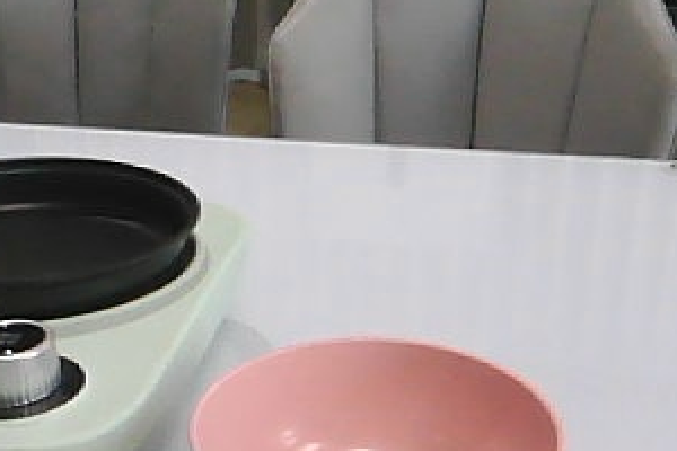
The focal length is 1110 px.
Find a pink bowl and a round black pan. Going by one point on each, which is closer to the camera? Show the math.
Pink bowl: at (371, 409), depth ≈ 44.0 cm
Round black pan: at (48, 240), depth ≈ 54.8 cm
Compare the depths: 44.0 < 54.8
Closer to the camera: pink bowl
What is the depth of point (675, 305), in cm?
64.4
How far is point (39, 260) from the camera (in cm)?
52.3
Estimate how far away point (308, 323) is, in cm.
60.1
